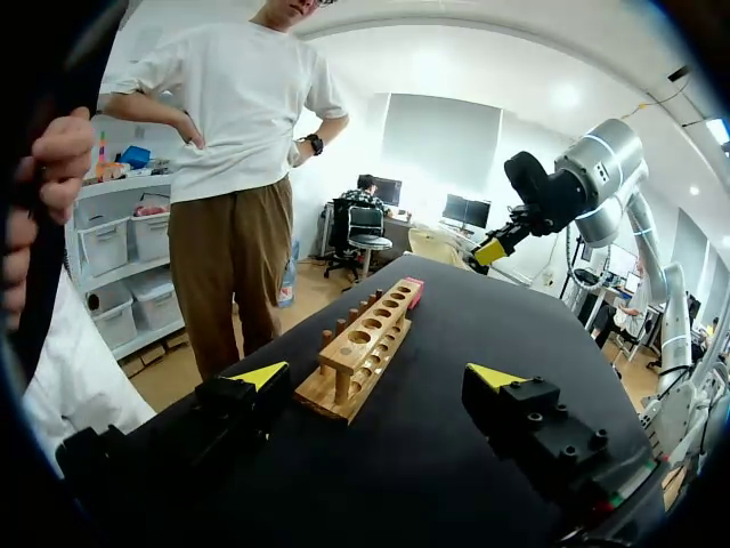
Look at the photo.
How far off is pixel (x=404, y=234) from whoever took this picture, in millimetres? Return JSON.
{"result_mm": 2356}
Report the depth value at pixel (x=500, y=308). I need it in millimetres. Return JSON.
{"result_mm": 585}
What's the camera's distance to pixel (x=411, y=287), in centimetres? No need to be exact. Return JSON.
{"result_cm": 38}
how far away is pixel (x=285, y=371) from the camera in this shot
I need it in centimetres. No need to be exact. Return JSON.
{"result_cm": 10}
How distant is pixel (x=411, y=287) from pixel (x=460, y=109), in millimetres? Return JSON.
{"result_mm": 2815}
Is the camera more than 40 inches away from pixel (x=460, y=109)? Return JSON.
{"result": true}
